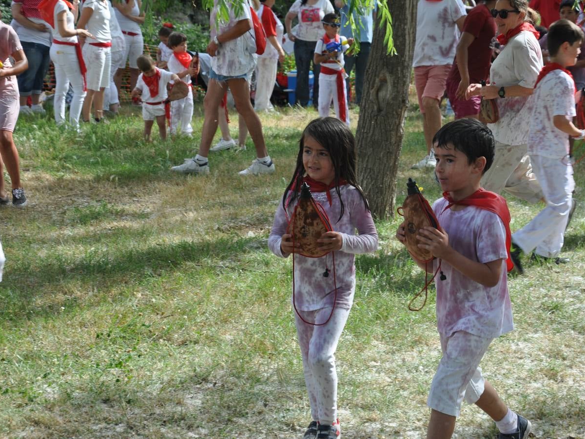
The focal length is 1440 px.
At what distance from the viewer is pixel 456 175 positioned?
5.51 m

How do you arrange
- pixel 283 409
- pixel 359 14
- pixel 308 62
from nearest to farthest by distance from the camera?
pixel 283 409, pixel 359 14, pixel 308 62

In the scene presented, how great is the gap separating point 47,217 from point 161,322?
17.0ft

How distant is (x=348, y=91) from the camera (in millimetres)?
25228

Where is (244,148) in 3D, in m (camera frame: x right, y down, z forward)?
(-0.64, -0.94, 19.13)

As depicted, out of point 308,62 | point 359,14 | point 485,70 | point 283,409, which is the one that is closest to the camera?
point 283,409

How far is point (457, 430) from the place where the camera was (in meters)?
6.78

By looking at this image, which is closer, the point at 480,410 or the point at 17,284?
the point at 480,410

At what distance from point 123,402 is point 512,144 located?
4602 mm

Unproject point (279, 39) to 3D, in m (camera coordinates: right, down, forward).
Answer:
(-0.26, -3.64, 29.11)

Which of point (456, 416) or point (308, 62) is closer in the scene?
point (456, 416)

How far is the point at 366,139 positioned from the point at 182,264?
2362 mm

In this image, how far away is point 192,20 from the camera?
39616 mm

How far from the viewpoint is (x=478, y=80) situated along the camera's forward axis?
1345cm

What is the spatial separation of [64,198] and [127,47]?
948cm

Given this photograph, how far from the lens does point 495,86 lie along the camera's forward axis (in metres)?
10.6

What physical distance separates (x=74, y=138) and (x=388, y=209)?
7.12m

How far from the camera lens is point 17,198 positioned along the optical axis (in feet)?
46.9

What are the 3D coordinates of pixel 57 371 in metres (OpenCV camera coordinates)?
(-1.26, 0.81, 7.70)

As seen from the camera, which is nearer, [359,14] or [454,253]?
[454,253]

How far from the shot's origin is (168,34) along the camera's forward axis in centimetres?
2436

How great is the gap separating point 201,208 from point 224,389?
6.75 m

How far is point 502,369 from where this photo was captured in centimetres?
793
